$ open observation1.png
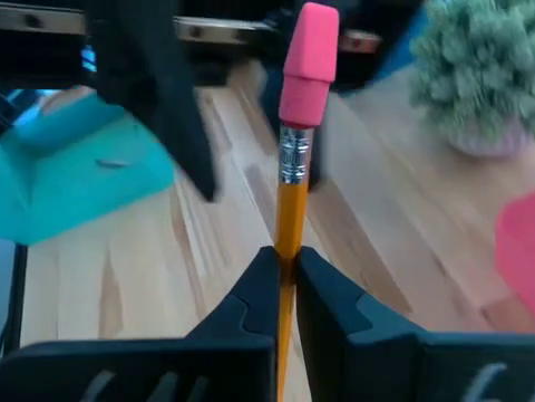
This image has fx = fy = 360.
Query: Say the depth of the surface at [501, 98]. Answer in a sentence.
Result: The surface at [501, 98] appears at a camera distance of 28 cm.
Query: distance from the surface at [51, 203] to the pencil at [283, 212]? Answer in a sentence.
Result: The vector from the surface at [51, 203] to the pencil at [283, 212] has a length of 44 cm.
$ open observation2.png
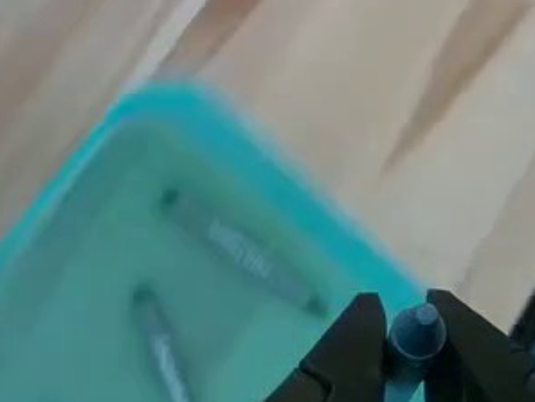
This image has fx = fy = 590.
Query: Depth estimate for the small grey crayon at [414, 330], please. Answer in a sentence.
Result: The small grey crayon at [414, 330] lies at roughly 9 cm from the camera.
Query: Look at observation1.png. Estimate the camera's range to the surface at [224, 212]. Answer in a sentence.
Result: From where the picture was taken, the surface at [224, 212] is about 42 cm away.
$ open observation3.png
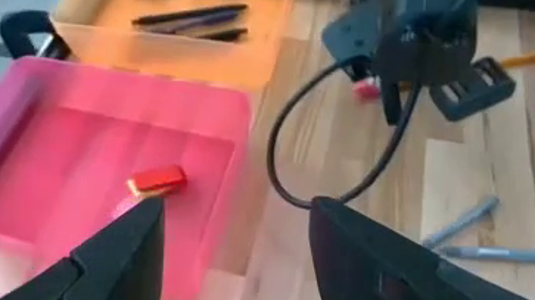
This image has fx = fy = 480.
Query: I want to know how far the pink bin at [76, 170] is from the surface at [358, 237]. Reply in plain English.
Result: Straight-line distance, the pink bin at [76, 170] to the surface at [358, 237]: 43 cm.
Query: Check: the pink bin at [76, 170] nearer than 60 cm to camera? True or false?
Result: True.
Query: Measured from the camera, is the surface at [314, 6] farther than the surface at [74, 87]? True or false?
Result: True.
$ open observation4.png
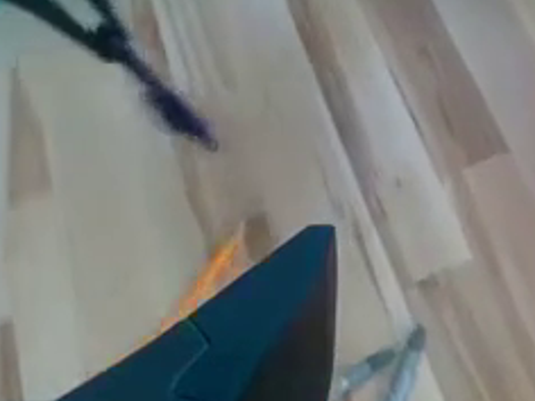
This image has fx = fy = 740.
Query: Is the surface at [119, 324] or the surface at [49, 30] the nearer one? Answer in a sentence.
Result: For the surface at [119, 324] versus the surface at [49, 30], closer to the camera is the surface at [119, 324].
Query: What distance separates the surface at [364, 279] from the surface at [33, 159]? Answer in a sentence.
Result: Between the surface at [364, 279] and the surface at [33, 159], the distance is 24 cm.
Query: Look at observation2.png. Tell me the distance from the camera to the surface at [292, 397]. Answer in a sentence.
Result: Along the camera's viewing axis, the surface at [292, 397] is 7 cm out.
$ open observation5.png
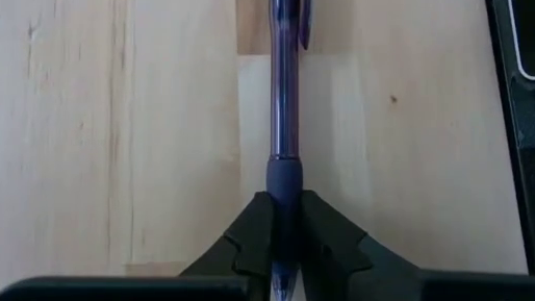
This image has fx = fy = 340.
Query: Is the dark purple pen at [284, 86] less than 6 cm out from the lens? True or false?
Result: False.
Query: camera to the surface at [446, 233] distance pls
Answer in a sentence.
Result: The surface at [446, 233] sits 11 cm from the camera.
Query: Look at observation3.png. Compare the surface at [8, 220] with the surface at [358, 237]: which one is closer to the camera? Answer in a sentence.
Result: Out of the surface at [8, 220] and the surface at [358, 237], closest to the camera is the surface at [358, 237].
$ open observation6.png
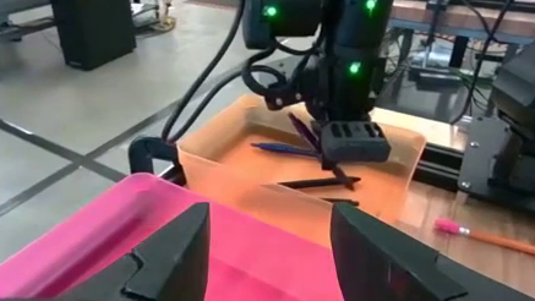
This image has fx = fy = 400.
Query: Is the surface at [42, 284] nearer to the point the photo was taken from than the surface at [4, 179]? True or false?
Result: True.
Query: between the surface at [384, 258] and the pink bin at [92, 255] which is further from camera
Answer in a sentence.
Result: From the camera's viewpoint, the farther of the surface at [384, 258] and the pink bin at [92, 255] is the pink bin at [92, 255].
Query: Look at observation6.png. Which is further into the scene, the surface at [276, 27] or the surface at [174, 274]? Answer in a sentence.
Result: Of the two, the surface at [276, 27] and the surface at [174, 274], the farther is the surface at [276, 27].
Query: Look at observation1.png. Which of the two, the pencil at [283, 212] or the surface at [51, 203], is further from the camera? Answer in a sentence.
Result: From the camera's viewpoint, the farther of the pencil at [283, 212] and the surface at [51, 203] is the surface at [51, 203].
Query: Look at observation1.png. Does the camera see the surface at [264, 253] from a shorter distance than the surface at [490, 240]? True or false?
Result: True.
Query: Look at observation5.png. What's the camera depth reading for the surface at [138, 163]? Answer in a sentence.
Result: The surface at [138, 163] lies at roughly 11 cm from the camera.
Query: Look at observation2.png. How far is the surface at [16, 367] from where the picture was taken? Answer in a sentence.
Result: In camera coordinates, the surface at [16, 367] has a depth of 23 cm.
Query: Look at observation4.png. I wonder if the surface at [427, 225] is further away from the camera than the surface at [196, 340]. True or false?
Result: True.
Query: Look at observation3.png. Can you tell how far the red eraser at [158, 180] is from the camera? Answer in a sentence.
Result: Measured from the camera, the red eraser at [158, 180] is 43 cm away.
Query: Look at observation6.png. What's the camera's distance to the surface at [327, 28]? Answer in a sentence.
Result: By my estimate, the surface at [327, 28] is 36 cm from the camera.
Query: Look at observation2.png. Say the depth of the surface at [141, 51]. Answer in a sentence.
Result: The picture puts the surface at [141, 51] at a depth of 23 cm.
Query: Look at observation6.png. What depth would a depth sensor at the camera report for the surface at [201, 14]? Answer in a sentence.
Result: The camera is separated from the surface at [201, 14] by 463 cm.
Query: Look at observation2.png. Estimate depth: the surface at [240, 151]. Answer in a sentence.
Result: Relative to the camera, the surface at [240, 151] sits at a depth of 25 cm.
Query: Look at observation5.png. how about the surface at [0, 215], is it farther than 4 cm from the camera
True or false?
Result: True.
